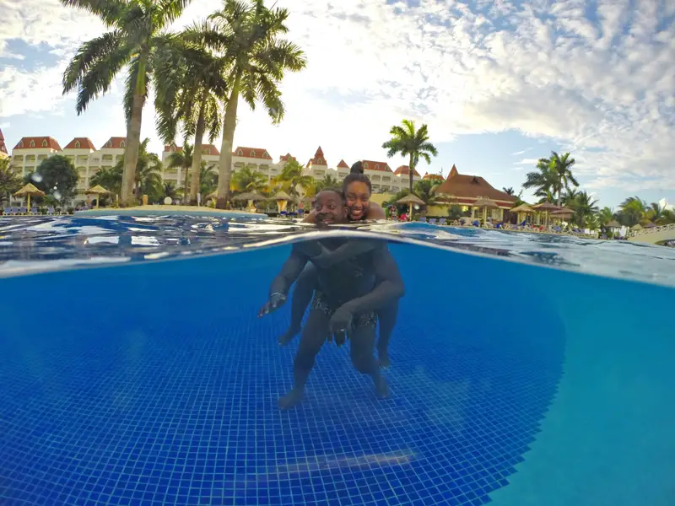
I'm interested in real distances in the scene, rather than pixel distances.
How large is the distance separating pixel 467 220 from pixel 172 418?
30.1 meters

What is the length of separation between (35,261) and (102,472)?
2.50 metres

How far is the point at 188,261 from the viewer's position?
19.2ft

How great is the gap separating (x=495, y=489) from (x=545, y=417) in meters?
1.91

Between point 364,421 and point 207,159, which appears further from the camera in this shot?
point 207,159

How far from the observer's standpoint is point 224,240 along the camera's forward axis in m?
5.52

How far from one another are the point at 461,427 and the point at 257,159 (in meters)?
77.0

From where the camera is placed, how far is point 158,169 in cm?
4566

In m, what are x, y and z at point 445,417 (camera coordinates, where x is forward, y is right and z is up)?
(4.34, 1.19, -1.82)

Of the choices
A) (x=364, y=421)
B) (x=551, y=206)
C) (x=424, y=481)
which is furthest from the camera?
(x=551, y=206)

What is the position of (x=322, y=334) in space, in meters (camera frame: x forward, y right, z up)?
(3.45, -0.13, -0.72)

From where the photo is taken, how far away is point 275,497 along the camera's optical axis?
3.04m

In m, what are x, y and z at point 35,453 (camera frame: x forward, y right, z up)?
(3.44, -2.65, -1.76)

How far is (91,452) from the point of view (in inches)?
137

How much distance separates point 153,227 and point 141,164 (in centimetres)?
4086

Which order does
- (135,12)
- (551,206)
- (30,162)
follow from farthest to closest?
(30,162) → (551,206) → (135,12)

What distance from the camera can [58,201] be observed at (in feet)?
139

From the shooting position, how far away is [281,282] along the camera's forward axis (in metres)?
3.26

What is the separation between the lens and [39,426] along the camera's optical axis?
153 inches

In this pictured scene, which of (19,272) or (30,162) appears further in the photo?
(30,162)

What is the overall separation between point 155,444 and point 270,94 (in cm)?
1845

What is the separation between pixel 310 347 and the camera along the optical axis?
11.2 ft

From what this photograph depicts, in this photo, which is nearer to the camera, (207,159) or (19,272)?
(19,272)
